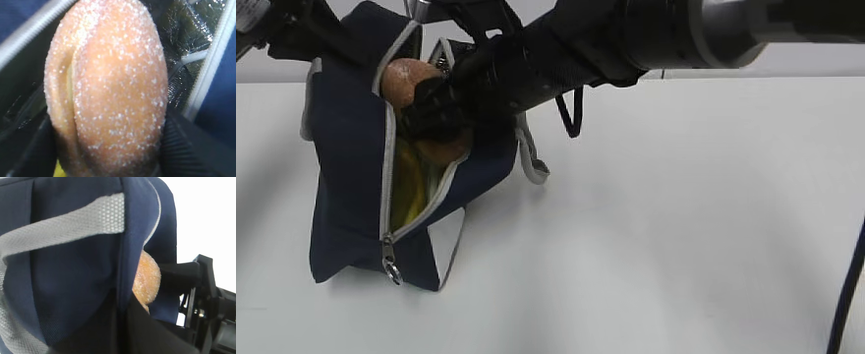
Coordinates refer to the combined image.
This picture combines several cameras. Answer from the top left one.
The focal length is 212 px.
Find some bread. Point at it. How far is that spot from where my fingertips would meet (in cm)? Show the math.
Where the fingertips would meet: at (107, 112), depth ≈ 12.1 cm
Bread: at (108, 80), depth ≈ 7.5 cm
Forward = object depth − fingertip depth = 7.5 − 12.1 = -4.6 cm
Right of the fingertips ≈ 0.1 cm
Down from the fingertips ≈ -2.1 cm
Distance = √(forward² + right² + down²) = √((-4.6)² + 0.1² + (-2.1)²) = 5.1 cm
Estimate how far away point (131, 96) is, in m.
0.077
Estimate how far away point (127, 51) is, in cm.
7.6
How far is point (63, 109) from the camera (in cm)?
8.5
